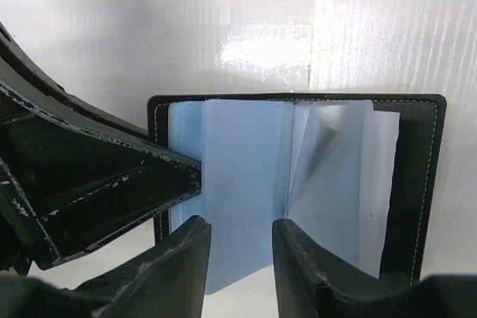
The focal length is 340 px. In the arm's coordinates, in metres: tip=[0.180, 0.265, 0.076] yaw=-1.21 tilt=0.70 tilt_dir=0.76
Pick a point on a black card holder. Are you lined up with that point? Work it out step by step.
Black card holder: pixel (422, 112)
Where the gripper would land if lowered straight down: (260, 205)
Gap right in the image: about 0.076 m
Gap up in the image: about 0.049 m
Image right, in the arm's axes = (cos(yaw), sin(yaw)) = (cos(-1.21), sin(-1.21)) = (0.353, -0.936)
Image up, in the arm's axes = (-sin(yaw), cos(yaw)) = (0.936, 0.353)
Move = gap right * image right + gap up * image up = 0.076 * (0.353, -0.936) + 0.049 * (0.936, 0.353) = (0.073, -0.054) m
New position = tip + move = (0.180, 0.265) + (0.073, -0.054) = (0.253, 0.211) m
Distance to move = sqrt(0.073^2 + (-0.054)^2) = 0.091 m
Lined up (within 0.02 m)? 0.091 >= 0.02, so no
